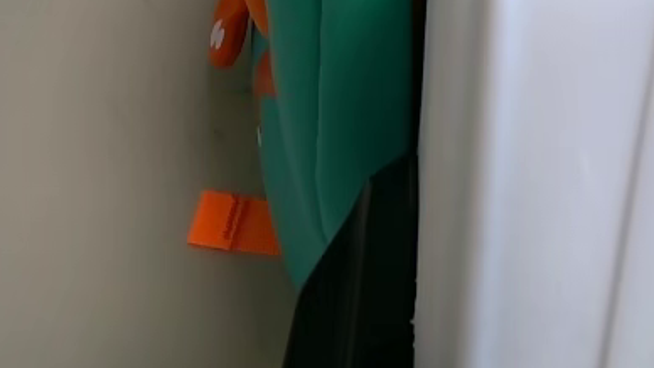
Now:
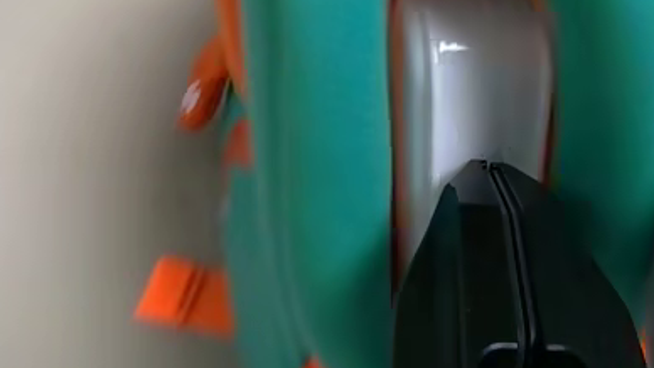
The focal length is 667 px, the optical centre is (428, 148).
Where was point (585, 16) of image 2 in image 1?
out of view
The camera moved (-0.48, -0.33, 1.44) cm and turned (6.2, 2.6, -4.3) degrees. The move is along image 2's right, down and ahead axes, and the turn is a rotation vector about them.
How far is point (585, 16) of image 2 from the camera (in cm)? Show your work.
In image 1: out of view, so can't triangulate
Depth ≈ 11.4 cm
